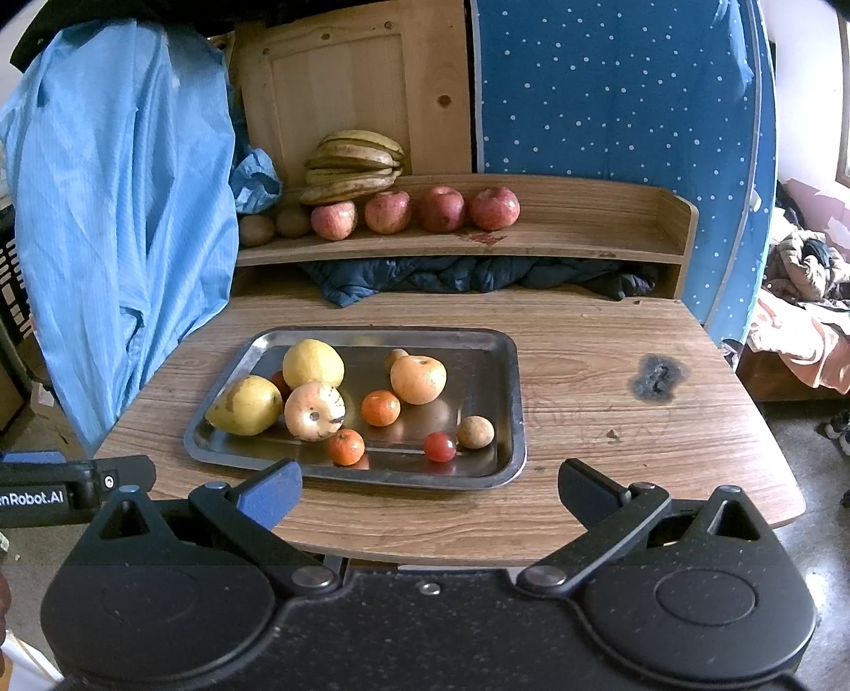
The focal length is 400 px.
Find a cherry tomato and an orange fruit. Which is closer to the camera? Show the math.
Cherry tomato: at (440, 446), depth ≈ 29.8 cm
Orange fruit: at (418, 378), depth ≈ 33.8 cm
Comparison: 29.8 < 33.8
Closer to the camera: cherry tomato
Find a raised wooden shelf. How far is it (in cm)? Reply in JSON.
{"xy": [584, 234], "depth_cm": 50.0}
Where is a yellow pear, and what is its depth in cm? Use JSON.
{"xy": [246, 405], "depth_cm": 30.9}
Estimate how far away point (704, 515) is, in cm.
6.7
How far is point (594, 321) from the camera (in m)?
0.451
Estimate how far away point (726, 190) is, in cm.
42.8
